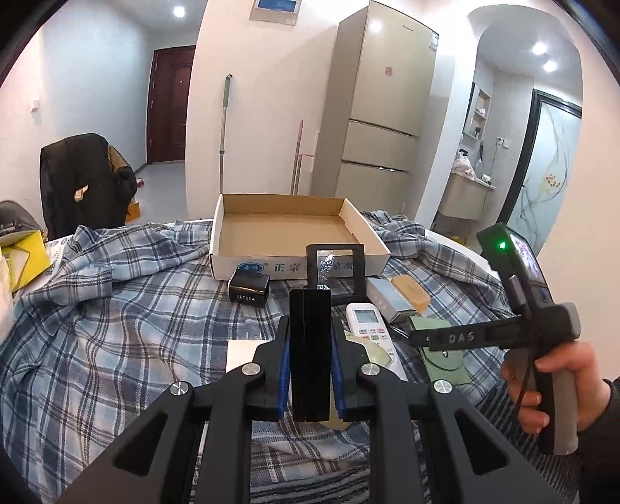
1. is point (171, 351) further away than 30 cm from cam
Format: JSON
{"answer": false}
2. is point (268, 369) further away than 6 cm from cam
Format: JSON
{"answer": true}
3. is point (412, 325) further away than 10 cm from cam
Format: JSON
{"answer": true}
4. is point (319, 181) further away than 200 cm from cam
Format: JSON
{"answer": false}
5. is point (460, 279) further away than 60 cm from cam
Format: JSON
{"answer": false}
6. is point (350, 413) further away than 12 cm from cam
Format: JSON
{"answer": false}
